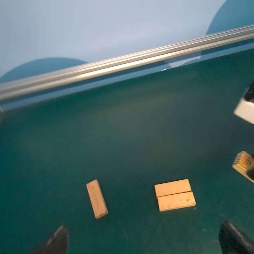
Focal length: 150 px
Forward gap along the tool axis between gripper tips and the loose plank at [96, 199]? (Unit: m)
Around 0.179 meters forward.
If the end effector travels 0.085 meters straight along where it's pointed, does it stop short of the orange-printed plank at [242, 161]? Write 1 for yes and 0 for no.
1
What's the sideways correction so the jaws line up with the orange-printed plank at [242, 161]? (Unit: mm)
156 millimeters right to line up with the orange-printed plank at [242, 161].
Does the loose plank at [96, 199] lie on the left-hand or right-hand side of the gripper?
Left, judging by the image.
